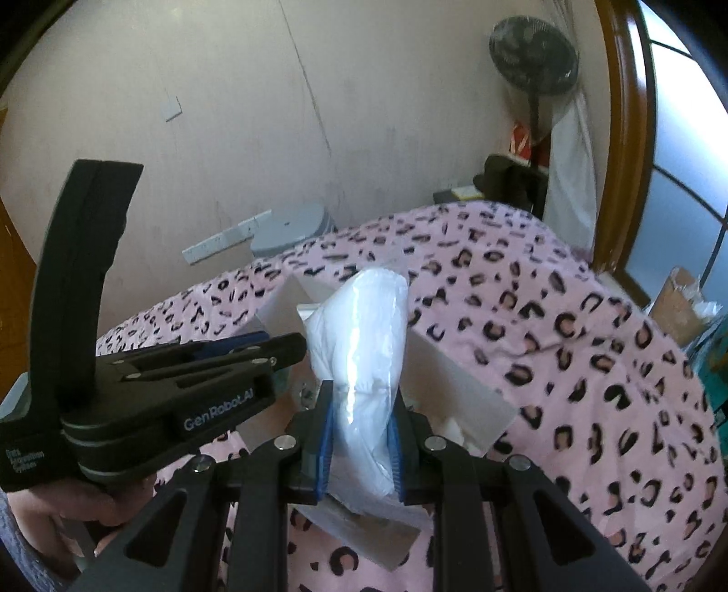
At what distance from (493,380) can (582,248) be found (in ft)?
3.539

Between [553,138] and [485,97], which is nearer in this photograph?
[553,138]

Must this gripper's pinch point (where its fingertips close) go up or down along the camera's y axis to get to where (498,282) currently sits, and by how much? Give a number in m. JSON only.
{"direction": "up", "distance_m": 0.085}

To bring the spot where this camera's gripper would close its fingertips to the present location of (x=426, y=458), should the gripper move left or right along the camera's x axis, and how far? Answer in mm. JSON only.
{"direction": "right", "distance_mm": 19}

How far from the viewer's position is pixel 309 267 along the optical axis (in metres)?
0.526

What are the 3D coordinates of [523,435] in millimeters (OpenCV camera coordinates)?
(172, 125, 235)

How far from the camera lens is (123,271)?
1120 mm

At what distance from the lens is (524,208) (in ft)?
3.173

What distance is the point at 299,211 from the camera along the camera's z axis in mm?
991

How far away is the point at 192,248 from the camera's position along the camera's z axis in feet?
3.794

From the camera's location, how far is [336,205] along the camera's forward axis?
1.170 meters

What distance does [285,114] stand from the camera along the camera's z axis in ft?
2.781

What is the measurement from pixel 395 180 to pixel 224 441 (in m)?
1.161

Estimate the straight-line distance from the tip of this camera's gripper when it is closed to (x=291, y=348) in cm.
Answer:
5.2

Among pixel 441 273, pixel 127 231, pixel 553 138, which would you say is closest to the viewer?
pixel 441 273

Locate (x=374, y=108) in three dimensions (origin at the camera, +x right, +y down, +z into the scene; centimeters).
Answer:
(6.2, -81.3, 88.3)

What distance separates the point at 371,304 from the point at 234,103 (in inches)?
44.91

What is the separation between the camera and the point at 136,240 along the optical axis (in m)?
1.035

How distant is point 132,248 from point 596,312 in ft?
5.549

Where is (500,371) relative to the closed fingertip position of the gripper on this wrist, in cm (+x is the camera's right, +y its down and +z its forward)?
(16.5, 3.0, 16.5)

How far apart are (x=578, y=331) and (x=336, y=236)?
0.498 metres

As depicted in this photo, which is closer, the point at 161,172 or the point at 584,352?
the point at 584,352

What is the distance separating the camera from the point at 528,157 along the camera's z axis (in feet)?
3.045

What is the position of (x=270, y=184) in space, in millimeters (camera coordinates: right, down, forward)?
(-369, -546, 1045)

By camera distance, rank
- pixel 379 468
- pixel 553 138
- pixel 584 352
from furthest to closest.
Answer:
pixel 553 138, pixel 584 352, pixel 379 468

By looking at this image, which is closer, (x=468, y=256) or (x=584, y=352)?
(x=584, y=352)

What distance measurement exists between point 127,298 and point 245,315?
4.522 ft
